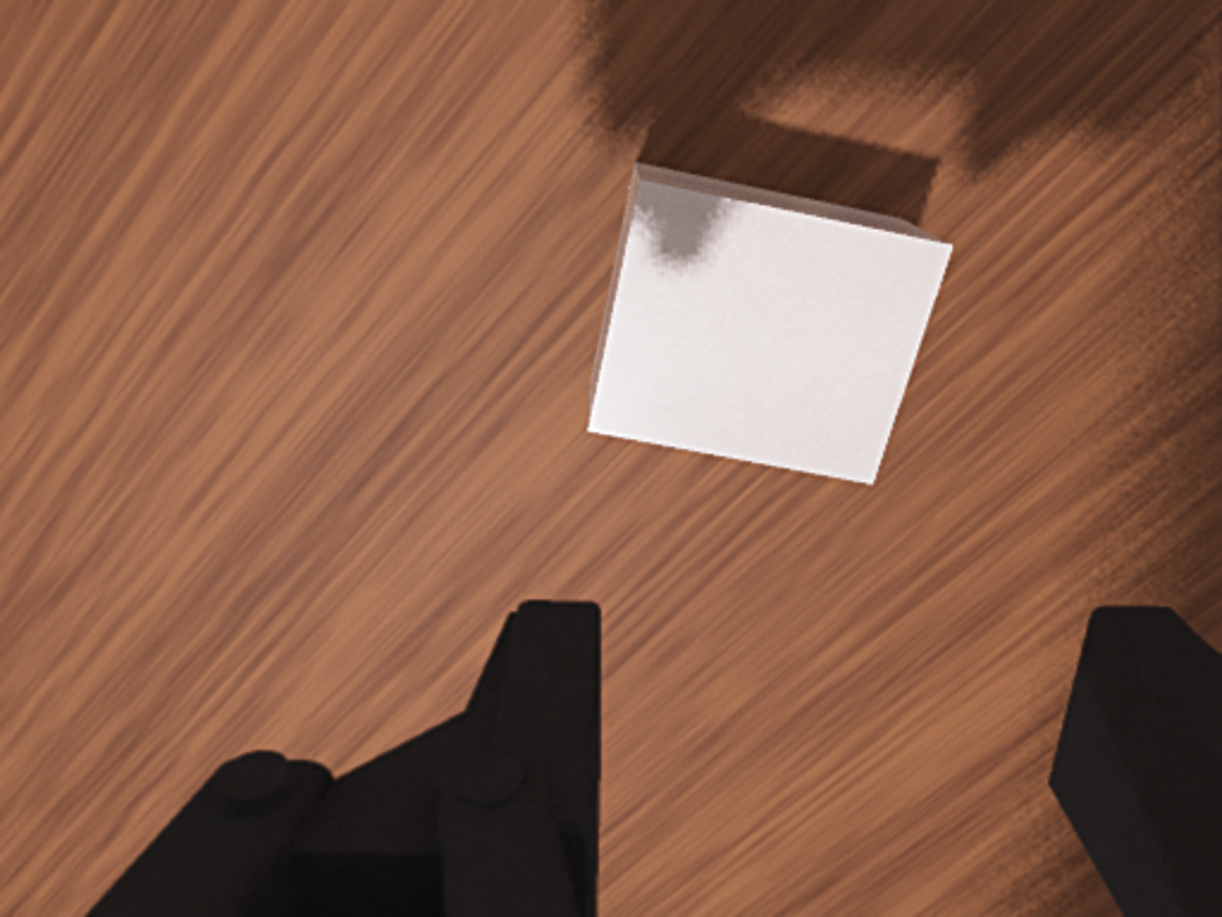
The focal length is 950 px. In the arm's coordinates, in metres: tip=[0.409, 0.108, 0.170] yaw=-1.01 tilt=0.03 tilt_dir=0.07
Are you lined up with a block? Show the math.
Block: pixel (760, 323)
Going straight down, the gripper lands at: (722, 391)
Error right in the picture ≈ 0.006 m
Error up in the picture ≈ 0.013 m
Picture right, in the arm's axes = (cos(yaw), sin(yaw)) = (cos(-1.01), sin(-1.01)) = (0.532, -0.847)
Picture up, in the arm's axes = (-sin(yaw), cos(yaw)) = (0.847, 0.532)
Move = error right × picture right + error up × picture up = 0.006 × (0.532, -0.847) + 0.013 × (0.847, 0.532) = (0.014, 0.002) m
Target = tip + move = (0.409, 0.108) + (0.014, 0.002) = (0.423, 0.110) m
Length of the move = √(0.014² + 0.002²) = 0.014 m
Lined up (within 0.02 m)? 0.014 < 0.02, so yes
